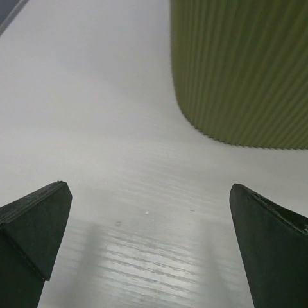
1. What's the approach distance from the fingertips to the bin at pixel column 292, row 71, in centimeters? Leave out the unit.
4.7
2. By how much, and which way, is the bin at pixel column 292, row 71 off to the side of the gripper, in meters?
0.075 to the right
